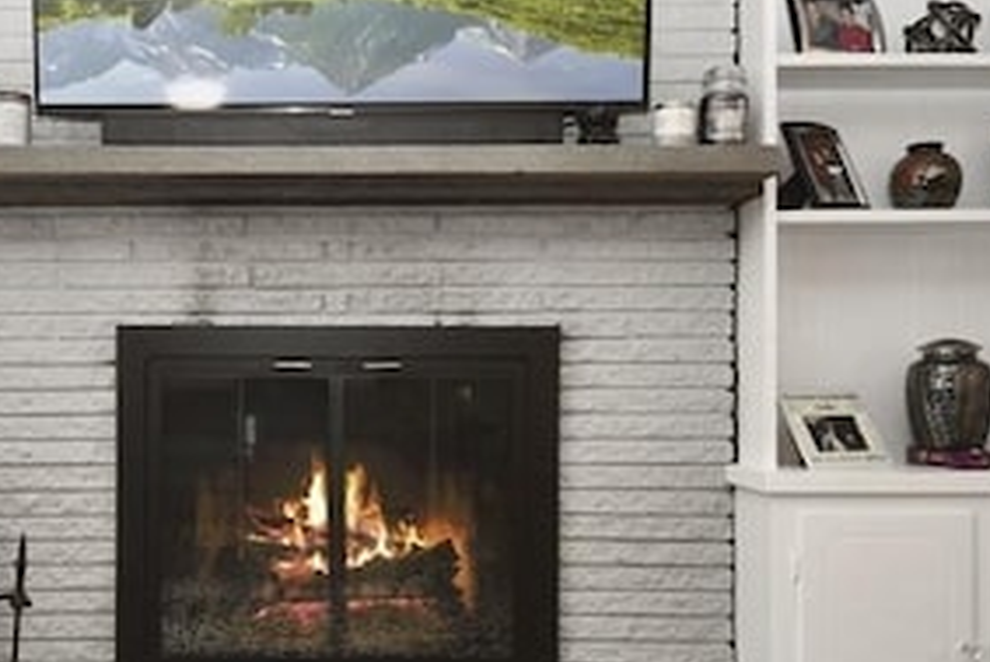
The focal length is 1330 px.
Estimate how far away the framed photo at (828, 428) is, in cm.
302.1
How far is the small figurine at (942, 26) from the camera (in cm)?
304.1
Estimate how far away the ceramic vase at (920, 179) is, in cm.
303.5
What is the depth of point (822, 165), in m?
3.01
